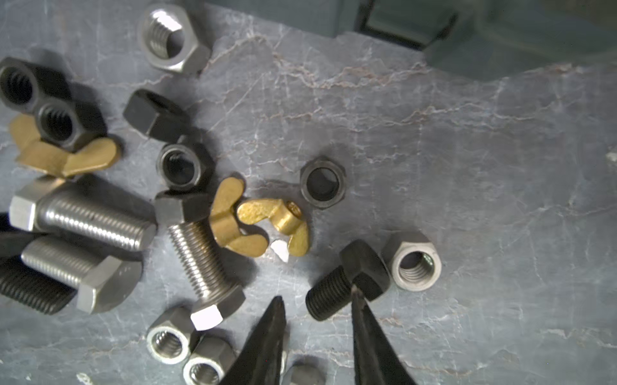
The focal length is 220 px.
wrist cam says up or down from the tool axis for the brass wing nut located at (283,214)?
up
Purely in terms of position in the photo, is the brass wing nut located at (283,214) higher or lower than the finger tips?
higher
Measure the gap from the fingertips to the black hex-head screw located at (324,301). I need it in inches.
0.4
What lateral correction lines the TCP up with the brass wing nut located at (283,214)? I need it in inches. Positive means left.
+0.7
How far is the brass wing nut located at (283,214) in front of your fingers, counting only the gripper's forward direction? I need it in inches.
0.9
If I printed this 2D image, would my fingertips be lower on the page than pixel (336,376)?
no
